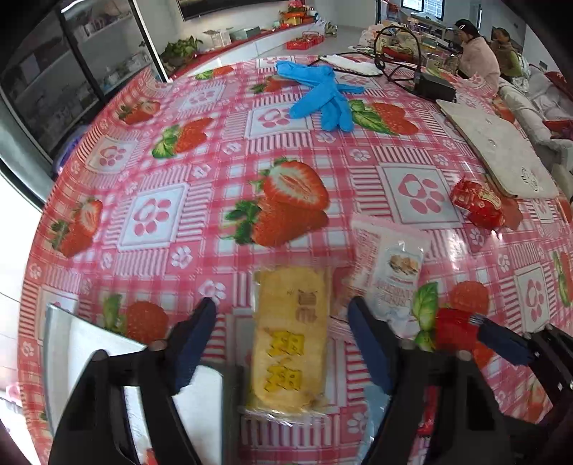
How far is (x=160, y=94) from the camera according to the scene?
314 millimetres

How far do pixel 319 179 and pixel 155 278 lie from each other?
0.154 meters

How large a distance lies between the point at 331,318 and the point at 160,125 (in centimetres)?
33.9

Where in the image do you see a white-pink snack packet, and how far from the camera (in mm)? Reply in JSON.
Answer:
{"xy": [392, 272], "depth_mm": 116}

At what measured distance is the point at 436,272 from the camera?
0.129 metres

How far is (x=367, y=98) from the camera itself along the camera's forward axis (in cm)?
23.0

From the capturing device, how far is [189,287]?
0.145 m

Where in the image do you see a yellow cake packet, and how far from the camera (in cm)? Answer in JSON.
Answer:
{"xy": [290, 336], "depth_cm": 9.9}

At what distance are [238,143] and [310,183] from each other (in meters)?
0.094

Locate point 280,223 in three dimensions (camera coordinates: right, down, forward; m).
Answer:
(-0.001, -0.016, 0.159)

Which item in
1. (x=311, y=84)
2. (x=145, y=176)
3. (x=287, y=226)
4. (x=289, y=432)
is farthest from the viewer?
(x=311, y=84)

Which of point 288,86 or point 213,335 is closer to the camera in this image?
point 213,335

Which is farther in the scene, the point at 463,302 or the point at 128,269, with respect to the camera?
the point at 128,269

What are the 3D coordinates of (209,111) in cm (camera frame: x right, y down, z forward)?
(-9.9, -18.5, 25.3)

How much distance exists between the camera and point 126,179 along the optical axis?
0.213 m

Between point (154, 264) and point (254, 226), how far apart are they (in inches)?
3.44

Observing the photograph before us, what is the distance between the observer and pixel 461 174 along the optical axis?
16.3cm

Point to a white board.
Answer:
(498, 147)

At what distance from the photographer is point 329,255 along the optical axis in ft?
0.473

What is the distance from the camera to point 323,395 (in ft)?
0.280

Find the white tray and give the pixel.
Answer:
[61, 358]
